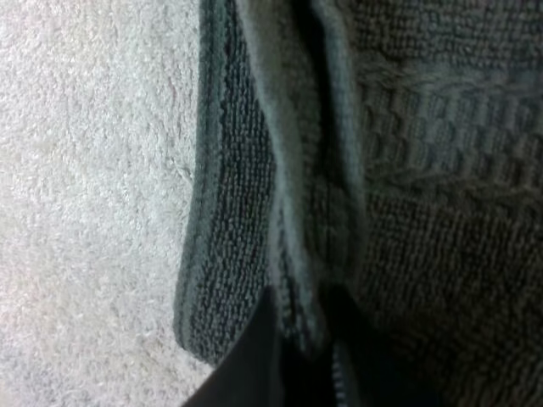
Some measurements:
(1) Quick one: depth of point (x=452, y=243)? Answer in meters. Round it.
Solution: The depth is 0.11 meters.
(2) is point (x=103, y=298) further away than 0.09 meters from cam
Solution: yes
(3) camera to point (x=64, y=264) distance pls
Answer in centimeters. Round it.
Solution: 22 centimeters, roughly.
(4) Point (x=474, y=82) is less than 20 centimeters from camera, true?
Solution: yes
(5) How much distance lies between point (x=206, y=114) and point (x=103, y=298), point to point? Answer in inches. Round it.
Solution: They're about 4 inches apart.
